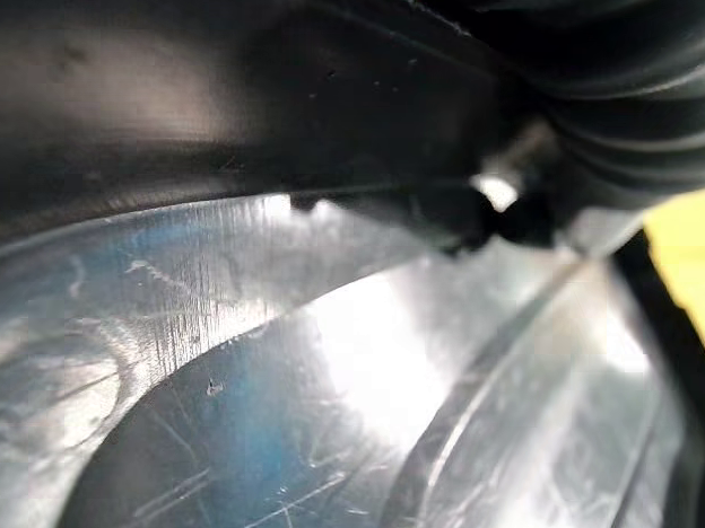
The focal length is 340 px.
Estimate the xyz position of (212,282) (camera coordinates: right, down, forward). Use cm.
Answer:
(-2.8, 0.4, 6.9)

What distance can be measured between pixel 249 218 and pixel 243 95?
0.076 ft

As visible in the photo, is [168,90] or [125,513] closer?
[168,90]

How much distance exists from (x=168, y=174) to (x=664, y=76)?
8.5 cm

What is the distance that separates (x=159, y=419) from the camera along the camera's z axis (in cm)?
6.3

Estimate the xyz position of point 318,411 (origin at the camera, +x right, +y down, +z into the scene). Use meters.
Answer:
(-0.008, 0.033, 0.076)

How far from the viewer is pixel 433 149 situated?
91 mm

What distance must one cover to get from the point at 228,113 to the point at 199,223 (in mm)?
21

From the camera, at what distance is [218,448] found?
0.067m

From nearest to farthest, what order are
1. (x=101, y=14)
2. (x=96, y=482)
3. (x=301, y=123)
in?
(x=101, y=14), (x=301, y=123), (x=96, y=482)

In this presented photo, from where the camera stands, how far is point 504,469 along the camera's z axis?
0.308 feet

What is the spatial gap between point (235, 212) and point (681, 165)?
8.6cm

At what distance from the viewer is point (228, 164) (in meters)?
0.067

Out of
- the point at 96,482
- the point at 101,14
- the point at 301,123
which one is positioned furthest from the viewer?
the point at 96,482

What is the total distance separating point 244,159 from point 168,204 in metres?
0.016

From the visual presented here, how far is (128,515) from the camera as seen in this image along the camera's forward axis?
0.330 feet

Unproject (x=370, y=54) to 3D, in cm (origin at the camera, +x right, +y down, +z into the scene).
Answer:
(0.3, -4.1, 6.8)

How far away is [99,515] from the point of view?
97 mm

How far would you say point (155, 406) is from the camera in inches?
2.47

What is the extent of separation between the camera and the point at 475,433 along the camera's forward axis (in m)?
0.094

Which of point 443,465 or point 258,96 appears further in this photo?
point 443,465

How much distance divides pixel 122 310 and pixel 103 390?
14 mm
